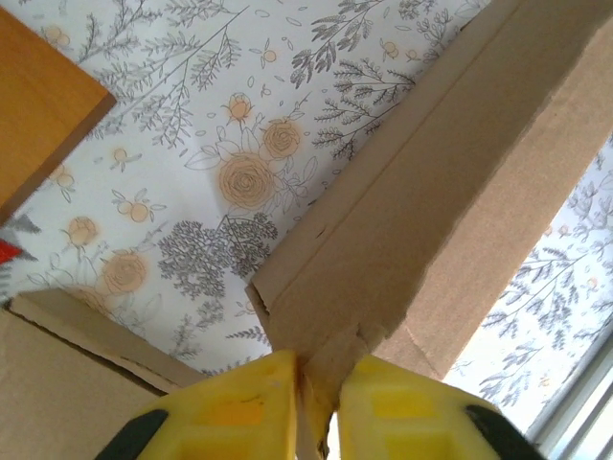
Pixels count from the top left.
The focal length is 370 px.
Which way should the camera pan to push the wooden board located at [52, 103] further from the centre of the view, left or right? right
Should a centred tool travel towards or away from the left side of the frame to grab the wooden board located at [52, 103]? towards
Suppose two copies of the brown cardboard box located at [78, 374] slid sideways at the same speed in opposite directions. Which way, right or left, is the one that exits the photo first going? left
